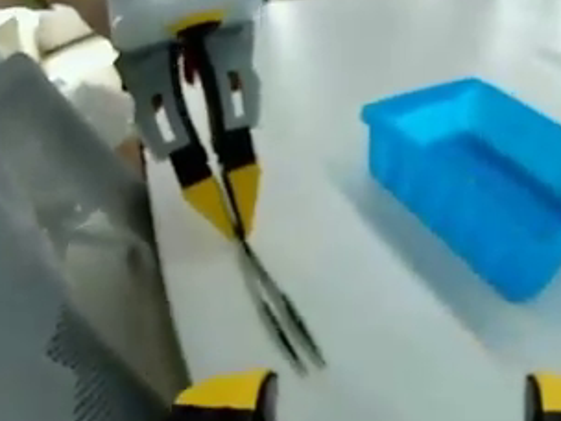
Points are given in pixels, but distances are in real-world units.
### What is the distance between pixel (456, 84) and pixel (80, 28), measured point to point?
4.692 m

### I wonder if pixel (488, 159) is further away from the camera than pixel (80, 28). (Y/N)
N

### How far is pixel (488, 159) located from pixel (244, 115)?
0.197 m

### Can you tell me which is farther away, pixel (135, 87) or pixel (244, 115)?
pixel (244, 115)

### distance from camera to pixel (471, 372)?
0.171 m

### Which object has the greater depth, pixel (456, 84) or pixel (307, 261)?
pixel (456, 84)

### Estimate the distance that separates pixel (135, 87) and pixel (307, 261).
0.145 m

